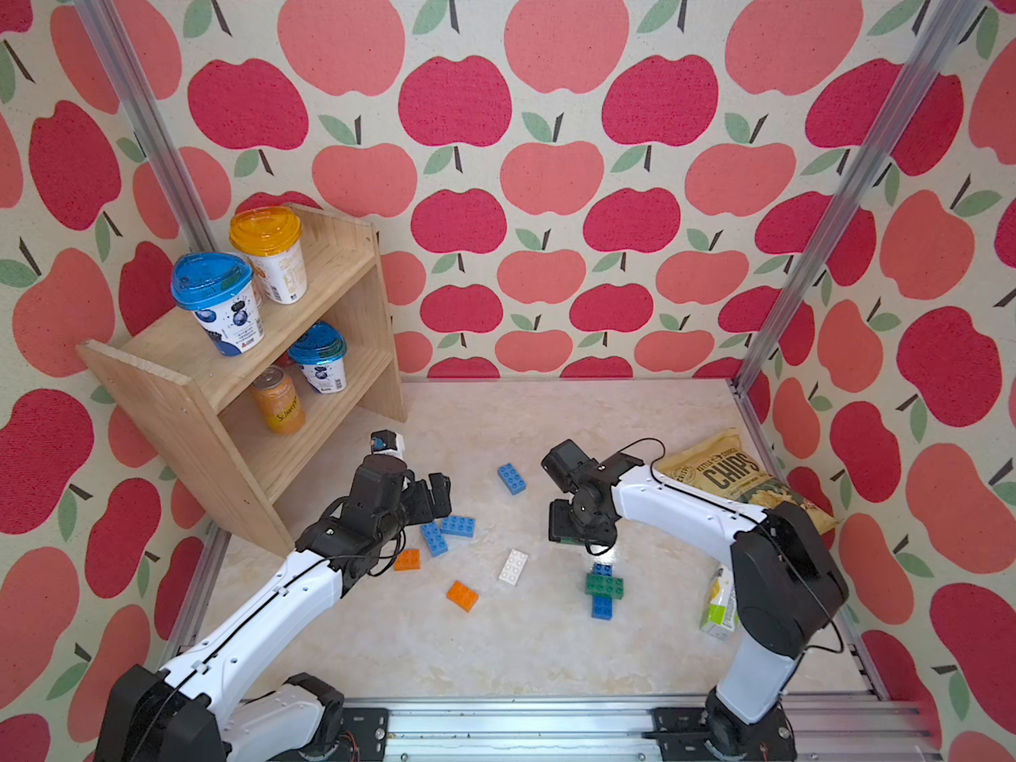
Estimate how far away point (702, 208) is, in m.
0.950
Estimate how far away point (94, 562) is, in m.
0.714
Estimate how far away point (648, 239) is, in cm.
100.0
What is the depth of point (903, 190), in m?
0.805
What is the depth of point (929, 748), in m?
0.753
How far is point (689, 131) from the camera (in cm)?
85.4
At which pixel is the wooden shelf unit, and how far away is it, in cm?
(256, 433), 85.8 cm
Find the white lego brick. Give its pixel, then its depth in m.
(512, 572), 0.911 m
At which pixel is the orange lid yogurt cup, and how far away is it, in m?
(269, 234), 0.663 m
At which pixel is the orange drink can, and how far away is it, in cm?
(279, 403), 79.9 cm
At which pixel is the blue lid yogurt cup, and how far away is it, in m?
(223, 297), 0.596 m
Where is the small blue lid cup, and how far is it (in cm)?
(319, 351), 84.9 cm
